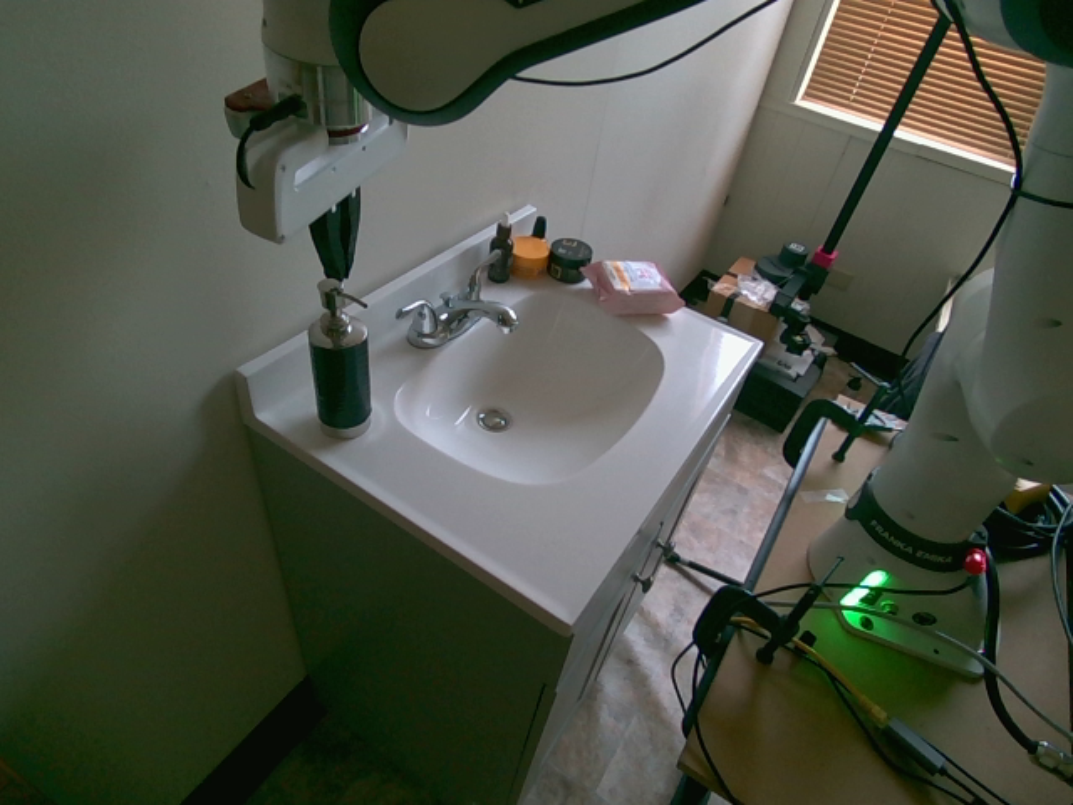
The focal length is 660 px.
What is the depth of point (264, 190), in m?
0.498
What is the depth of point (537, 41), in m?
0.391
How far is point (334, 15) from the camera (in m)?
0.395
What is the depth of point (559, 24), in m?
0.386
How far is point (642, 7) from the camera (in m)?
0.383
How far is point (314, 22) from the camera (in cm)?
45.9
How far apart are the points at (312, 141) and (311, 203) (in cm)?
5.2
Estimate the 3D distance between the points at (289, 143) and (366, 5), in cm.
15.1
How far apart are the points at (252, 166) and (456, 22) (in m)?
0.201
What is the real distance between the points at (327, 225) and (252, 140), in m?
0.125
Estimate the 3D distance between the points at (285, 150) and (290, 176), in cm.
2.3
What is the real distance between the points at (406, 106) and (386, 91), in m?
0.014
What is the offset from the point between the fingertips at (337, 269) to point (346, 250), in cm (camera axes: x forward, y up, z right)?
-1.2, 1.6, 1.2
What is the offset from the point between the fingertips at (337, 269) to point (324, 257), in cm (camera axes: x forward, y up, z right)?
-3.1, 0.5, -0.4
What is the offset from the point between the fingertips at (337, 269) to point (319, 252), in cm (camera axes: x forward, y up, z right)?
-3.4, 0.9, -0.8
